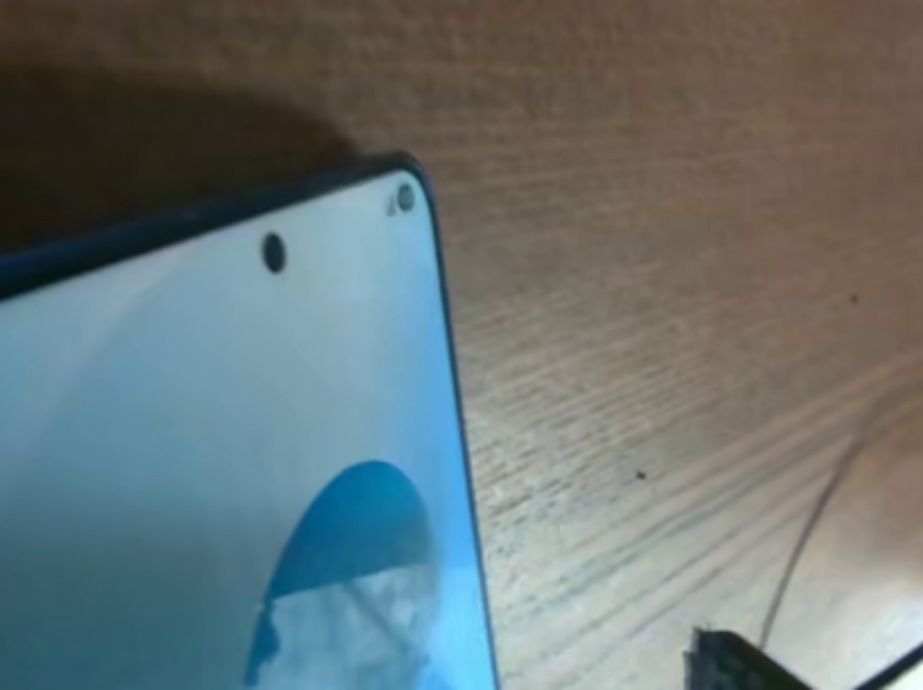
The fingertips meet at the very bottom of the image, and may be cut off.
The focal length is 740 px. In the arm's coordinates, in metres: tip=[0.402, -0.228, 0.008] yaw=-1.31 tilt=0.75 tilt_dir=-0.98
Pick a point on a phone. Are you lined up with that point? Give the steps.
Phone: at (129, 483)
Where the gripper would land if lowered vertically: (431, 632)
Gap right in the picture: about -0.038 m
Gap up in the picture: about 0.033 m
Picture right, in the arm's axes = (cos(yaw), sin(yaw)) = (cos(-1.31), sin(-1.31)) = (0.258, -0.966)
Picture up, in the arm's axes = (-sin(yaw), cos(yaw)) = (0.966, 0.258)
Move = gap right * picture right + gap up * picture up = -0.038 * (0.258, -0.966) + 0.033 * (0.966, 0.258) = (0.022, 0.045) m
Goal = tip + move = (0.402, -0.228) + (0.022, 0.045) = (0.424, -0.183) m
Length of the move = sqrt(0.022^2 + 0.045^2) = 0.050 m
Lined up (within 0.02 m)? 0.050 >= 0.02, so no
